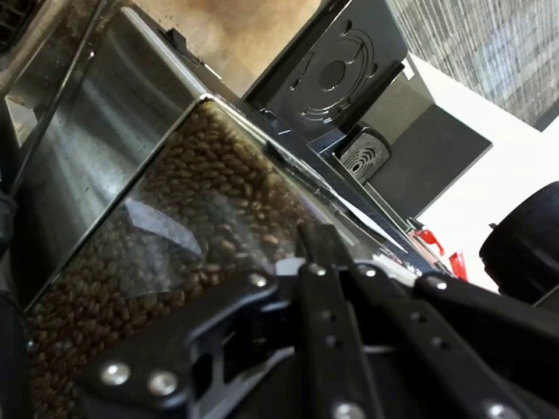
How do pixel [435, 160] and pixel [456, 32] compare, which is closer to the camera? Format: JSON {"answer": "pixel [435, 160]"}
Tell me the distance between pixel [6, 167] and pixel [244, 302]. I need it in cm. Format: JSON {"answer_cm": 34.2}
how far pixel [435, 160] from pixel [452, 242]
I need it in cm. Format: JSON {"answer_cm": 17.3}
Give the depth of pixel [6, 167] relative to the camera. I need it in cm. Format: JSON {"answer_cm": 35.6}
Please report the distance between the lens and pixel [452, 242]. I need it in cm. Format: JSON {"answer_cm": 86.6}
